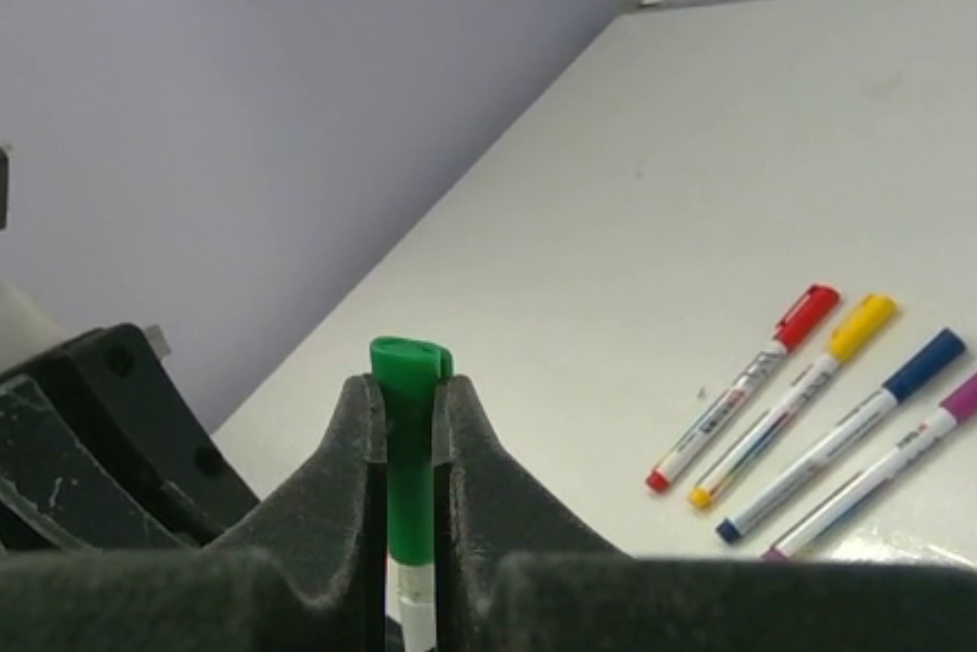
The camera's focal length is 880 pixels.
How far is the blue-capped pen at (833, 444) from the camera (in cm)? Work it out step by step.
Actual size ≈ 13.8 cm
Edge pixels: (724, 540), (957, 337)
Apparent size = √((957 − 724)² + (540 − 337)²) = 309 px
Depth = focal length × actual size / apparent size = 880 × 13.8 / 309 = 39.3 cm
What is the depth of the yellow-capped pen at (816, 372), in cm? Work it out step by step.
Actual size ≈ 14.0 cm
Edge pixels: (693, 504), (886, 298)
Apparent size = √((886 − 693)² + (504 − 298)²) = 282 px
Depth = focal length × actual size / apparent size = 880 × 14.0 / 282 = 43.7 cm
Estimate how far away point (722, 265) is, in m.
0.534
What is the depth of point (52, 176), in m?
0.726
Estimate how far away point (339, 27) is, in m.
0.810
